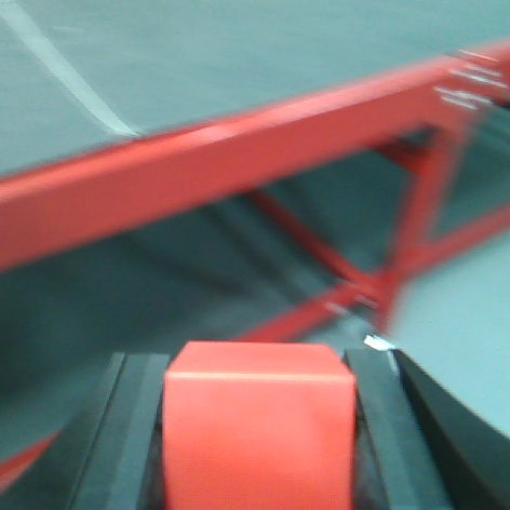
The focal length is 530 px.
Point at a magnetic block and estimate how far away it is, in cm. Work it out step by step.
Position in the image: (258, 416)
Edges: (164, 430), (353, 430)
Size in pixels = 353 − 164 = 189 px
True size ≈ 3.4 cm
Distance = focal length × true size / size in pixels = 530 × 3.4 / 189 = 9.5 cm
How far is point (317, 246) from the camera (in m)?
1.655
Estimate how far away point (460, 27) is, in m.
1.035
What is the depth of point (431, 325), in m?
1.392
